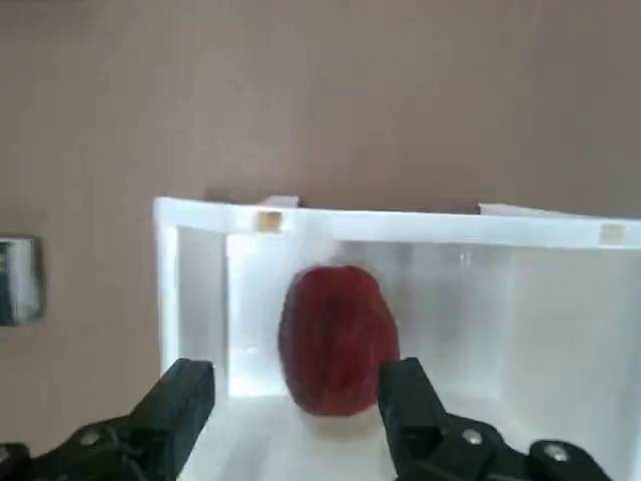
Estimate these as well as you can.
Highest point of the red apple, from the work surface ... 69 millimeters
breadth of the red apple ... 69 millimeters
